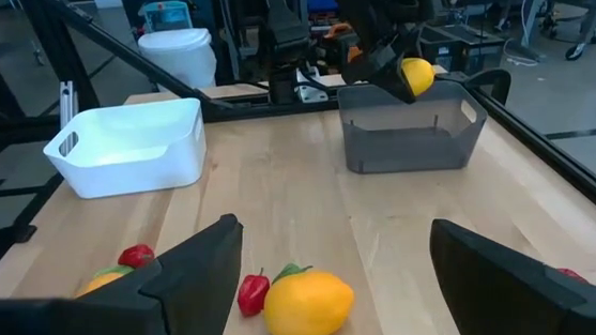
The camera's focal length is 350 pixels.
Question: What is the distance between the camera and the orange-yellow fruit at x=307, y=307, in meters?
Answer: 0.279 meters

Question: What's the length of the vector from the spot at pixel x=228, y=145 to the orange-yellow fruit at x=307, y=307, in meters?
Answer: 0.378 meters

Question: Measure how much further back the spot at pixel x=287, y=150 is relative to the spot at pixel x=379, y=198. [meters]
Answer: 0.117 meters

